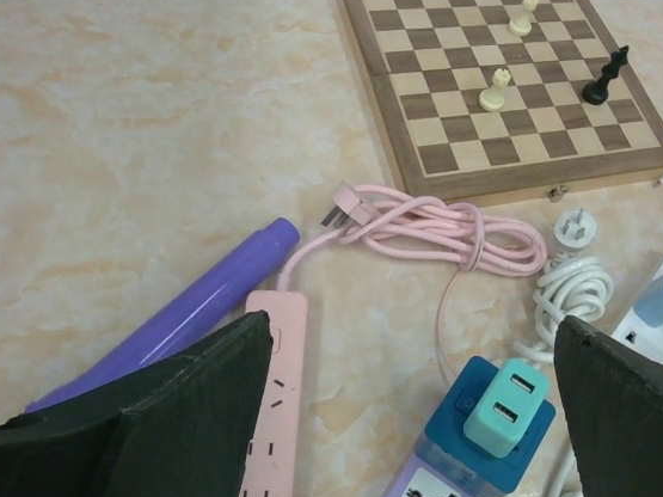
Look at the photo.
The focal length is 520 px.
the purple cylinder left-right relation to gripper	left
measured fingertip distance to the plug near (502,416) (cm)	12.4
approach-axis distance from the fingertips to the purple cylinder (cm)	11.6
